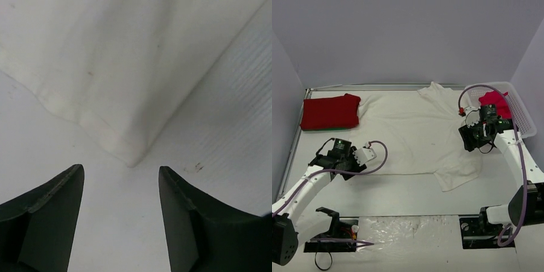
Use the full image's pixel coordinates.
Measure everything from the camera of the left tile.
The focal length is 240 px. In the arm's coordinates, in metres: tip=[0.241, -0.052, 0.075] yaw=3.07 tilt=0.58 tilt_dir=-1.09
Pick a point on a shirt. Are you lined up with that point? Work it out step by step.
Shirt: pixel (89, 55)
Going straight down, the gripper lands at: (146, 137)
Gap right in the picture ≈ -0.047 m
Gap up in the picture ≈ 0.066 m
Picture right, in the arm's axes = (cos(yaw), sin(yaw)) = (cos(3.07), sin(3.07)) = (-0.997, 0.072)
Picture up, in the arm's axes = (-sin(yaw), cos(yaw)) = (-0.072, -0.997)
Move = gap right · picture right + gap up · picture up = -0.047 · (-0.997, 0.072) + 0.066 · (-0.072, -0.997) = (0.042, -0.069) m
Goal = tip + move = (0.241, -0.052) + (0.042, -0.069) = (0.283, -0.121) m
Length of the move = √(0.042² + (-0.069)²) = 0.081 m
Lined up (within 0.02 m)? 0.081 ≥ 0.02, so no
